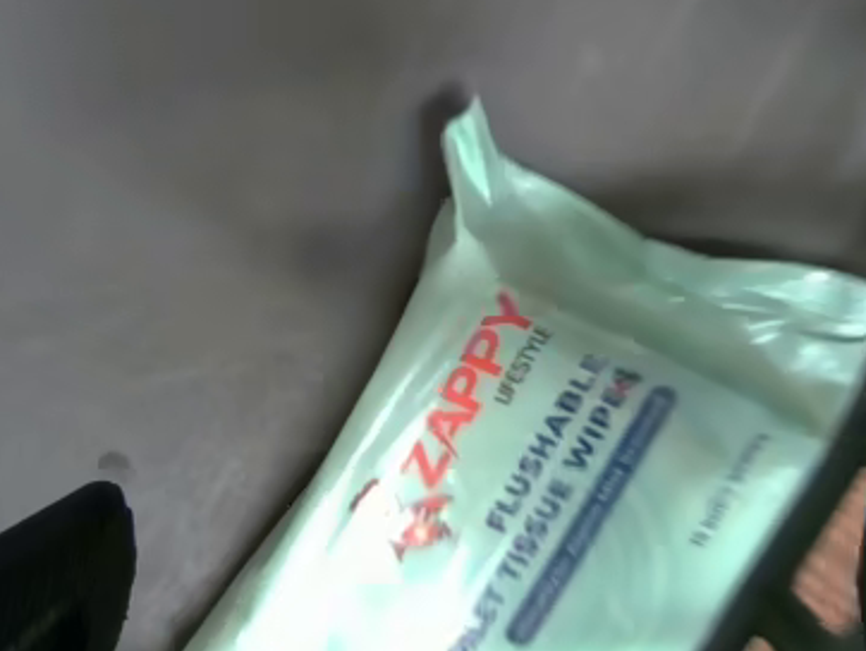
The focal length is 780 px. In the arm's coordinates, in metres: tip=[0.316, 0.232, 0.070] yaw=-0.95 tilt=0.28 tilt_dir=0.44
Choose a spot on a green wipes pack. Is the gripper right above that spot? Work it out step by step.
Green wipes pack: at (520, 537)
Spot straight below the gripper: (467, 411)
Gap right in the picture ≈ 0.009 m
Gap up in the picture ≈ -0.020 m
Picture right, in the arm's axes = (cos(yaw), sin(yaw)) = (cos(-0.95), sin(-0.95)) = (0.582, -0.813)
Picture up, in the arm's axes = (-sin(yaw), cos(yaw)) = (0.813, 0.582)
Move = gap right × picture right + gap up × picture up = 0.009 × (0.582, -0.813) + (-0.020) × (0.813, 0.582) = (-0.011, -0.019) m
Goal = tip + move = (0.316, 0.232) + (-0.011, -0.019) = (0.305, 0.213) m
Length of the move = √((-0.011)² + (-0.019)²) = 0.022 m
Lined up (within 0.02 m)? 0.022 ≥ 0.02, so no
